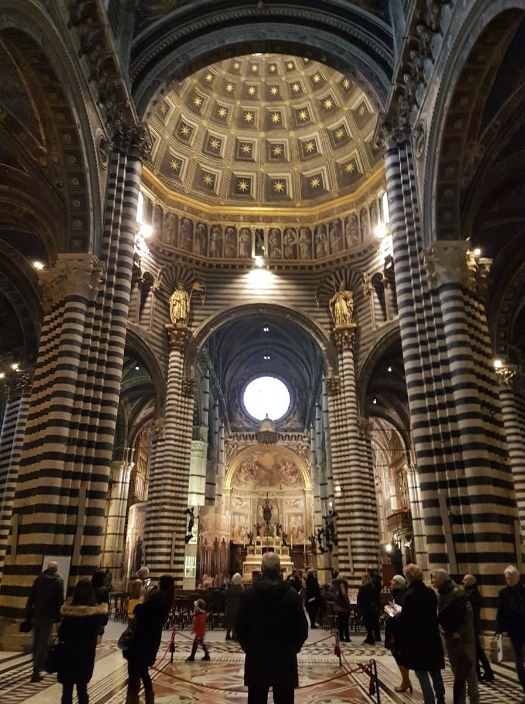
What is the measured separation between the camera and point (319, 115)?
28000mm

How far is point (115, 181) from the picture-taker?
14742mm

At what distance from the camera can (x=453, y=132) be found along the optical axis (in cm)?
1312

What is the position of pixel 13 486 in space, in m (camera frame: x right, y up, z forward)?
(-10.30, -5.57, 21.14)

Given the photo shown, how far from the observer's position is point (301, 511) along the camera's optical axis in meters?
41.2

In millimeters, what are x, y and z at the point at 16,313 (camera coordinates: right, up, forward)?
(-10979, 1714, 22812)

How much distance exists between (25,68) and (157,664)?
13017 millimetres

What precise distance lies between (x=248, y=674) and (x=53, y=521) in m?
8.14

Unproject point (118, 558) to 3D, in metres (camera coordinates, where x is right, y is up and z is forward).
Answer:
(-9.31, -13.28, 32.94)

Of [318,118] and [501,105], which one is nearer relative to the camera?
[501,105]

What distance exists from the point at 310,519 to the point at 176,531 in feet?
64.1

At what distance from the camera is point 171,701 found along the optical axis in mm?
6664

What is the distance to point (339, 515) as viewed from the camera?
23.2m

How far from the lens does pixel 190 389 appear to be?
2584cm

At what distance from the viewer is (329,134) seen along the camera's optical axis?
2802cm

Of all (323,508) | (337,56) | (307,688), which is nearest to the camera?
(307,688)

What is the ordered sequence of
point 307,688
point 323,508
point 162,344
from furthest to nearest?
point 323,508 > point 162,344 > point 307,688

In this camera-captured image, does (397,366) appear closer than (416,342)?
No

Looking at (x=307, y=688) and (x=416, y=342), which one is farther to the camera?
(x=416, y=342)

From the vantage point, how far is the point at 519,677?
20.5ft

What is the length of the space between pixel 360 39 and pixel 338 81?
33.8 feet

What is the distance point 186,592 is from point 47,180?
594 inches

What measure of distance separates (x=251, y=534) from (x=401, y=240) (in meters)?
28.7
